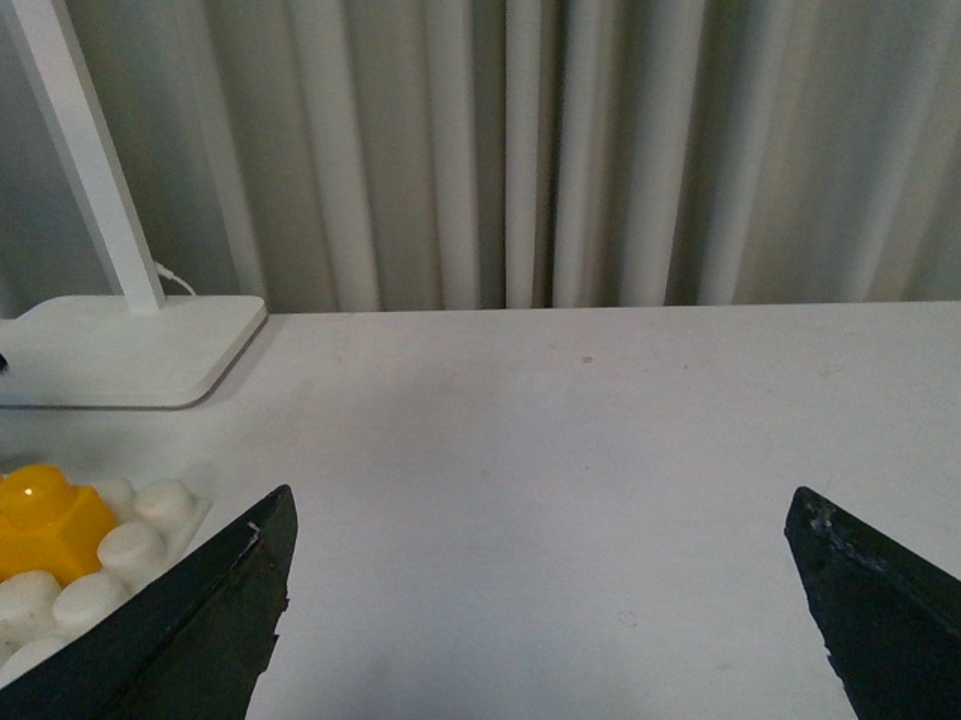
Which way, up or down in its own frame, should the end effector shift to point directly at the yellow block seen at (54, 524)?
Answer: down
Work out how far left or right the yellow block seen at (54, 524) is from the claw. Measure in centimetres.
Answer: 19.2 centimetres to the left
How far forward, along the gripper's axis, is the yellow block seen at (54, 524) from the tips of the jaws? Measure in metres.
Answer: around 0.110 metres
